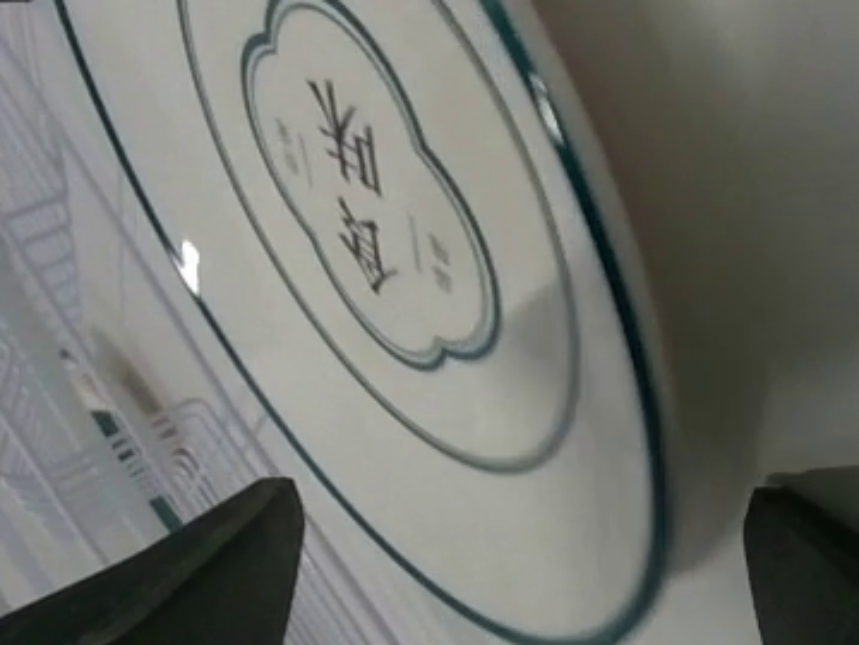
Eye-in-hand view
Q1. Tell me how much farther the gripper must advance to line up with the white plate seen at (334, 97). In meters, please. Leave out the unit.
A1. 0.089

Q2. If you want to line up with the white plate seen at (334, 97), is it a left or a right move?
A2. left

